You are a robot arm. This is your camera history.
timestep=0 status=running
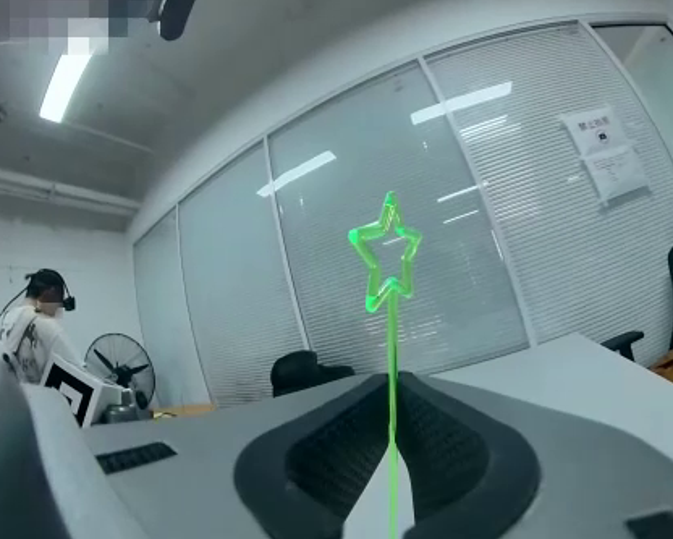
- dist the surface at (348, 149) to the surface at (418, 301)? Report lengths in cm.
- It's about 88.8 cm.
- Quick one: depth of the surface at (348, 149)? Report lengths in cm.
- Estimated at 125.7 cm.
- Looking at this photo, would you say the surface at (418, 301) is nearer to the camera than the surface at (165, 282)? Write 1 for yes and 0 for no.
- 1
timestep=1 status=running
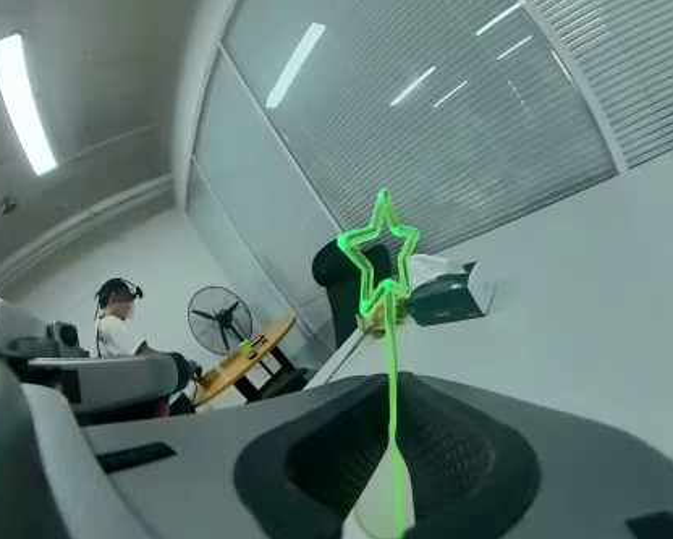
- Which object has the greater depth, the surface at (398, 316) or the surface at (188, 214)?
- The surface at (188, 214) is further.
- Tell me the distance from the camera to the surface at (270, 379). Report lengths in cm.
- About 266.2 cm.
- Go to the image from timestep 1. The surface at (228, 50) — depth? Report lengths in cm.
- It's 108.3 cm away.
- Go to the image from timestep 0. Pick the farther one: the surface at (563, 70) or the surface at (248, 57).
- The surface at (248, 57), I'd say.
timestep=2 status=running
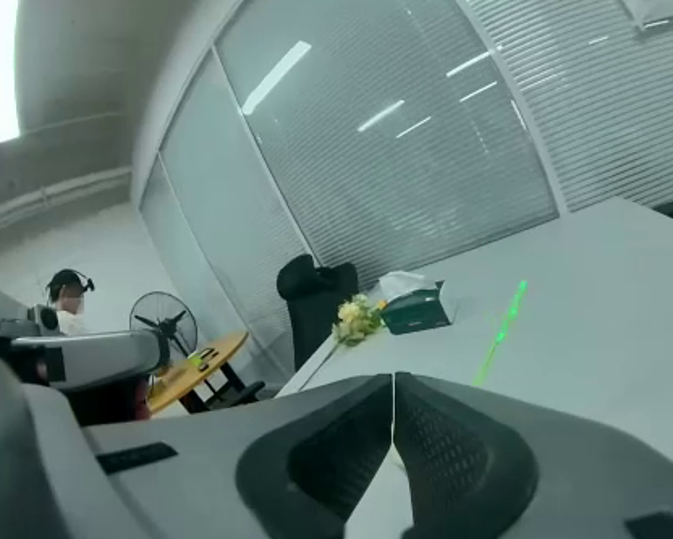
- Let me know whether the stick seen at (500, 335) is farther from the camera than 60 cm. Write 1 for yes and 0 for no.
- 0
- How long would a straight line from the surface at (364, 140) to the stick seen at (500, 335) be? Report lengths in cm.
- About 83.1 cm.
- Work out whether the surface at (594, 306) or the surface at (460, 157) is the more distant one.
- Farther: the surface at (460, 157)
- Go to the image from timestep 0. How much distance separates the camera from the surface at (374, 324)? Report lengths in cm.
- 115.9 cm, roughly.
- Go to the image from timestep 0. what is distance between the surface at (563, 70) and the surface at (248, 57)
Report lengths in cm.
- 236.6 cm
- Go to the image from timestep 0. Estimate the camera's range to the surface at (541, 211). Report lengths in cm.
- Depth: 80.3 cm.
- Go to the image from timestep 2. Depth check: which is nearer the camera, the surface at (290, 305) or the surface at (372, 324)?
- It's the surface at (372, 324).
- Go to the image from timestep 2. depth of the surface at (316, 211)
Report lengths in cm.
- The surface at (316, 211) sits about 114.0 cm away.
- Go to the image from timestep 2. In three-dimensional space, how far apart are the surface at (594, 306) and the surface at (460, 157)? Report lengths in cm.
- 64.2 cm
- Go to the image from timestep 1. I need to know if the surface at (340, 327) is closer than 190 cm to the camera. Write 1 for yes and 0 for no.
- 1
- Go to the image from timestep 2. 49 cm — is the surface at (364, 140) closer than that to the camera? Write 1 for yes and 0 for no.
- 0
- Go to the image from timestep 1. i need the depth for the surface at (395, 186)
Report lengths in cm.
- The camera is 87.1 cm from the surface at (395, 186).
